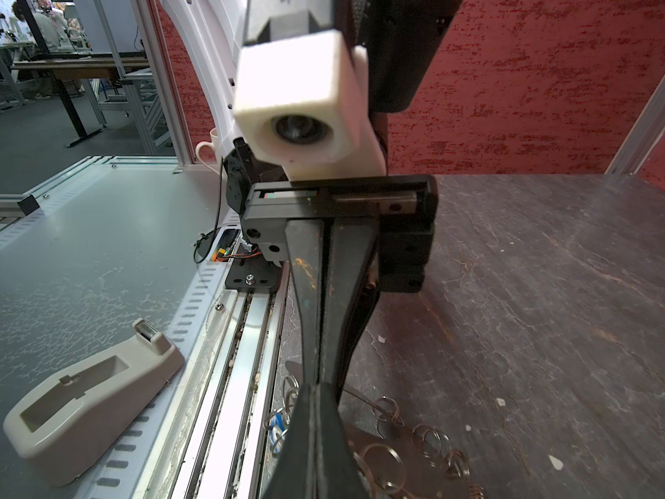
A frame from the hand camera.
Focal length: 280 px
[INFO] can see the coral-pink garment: False
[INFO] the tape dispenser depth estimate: 21 centimeters
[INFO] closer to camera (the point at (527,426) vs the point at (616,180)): The point at (527,426)
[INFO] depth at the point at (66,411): 20 centimeters
